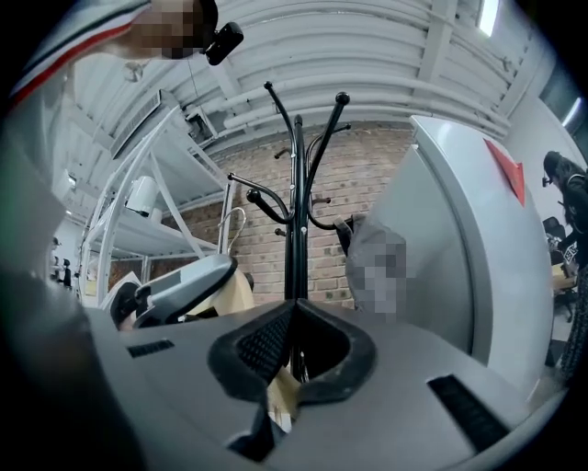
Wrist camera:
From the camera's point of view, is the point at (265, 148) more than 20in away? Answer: Yes
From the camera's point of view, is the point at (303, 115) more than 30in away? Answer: Yes
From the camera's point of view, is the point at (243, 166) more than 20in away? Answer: Yes
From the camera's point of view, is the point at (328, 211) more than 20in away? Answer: Yes
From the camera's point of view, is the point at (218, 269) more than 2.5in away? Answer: Yes
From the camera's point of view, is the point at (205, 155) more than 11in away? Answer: Yes
